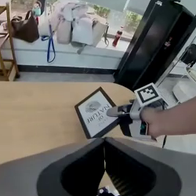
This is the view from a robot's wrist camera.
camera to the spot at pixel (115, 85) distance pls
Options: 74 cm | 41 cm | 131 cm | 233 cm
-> 74 cm
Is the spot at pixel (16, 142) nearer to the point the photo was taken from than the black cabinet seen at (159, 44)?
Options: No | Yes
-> Yes
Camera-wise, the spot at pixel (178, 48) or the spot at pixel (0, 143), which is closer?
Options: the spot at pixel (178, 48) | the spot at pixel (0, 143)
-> the spot at pixel (0, 143)
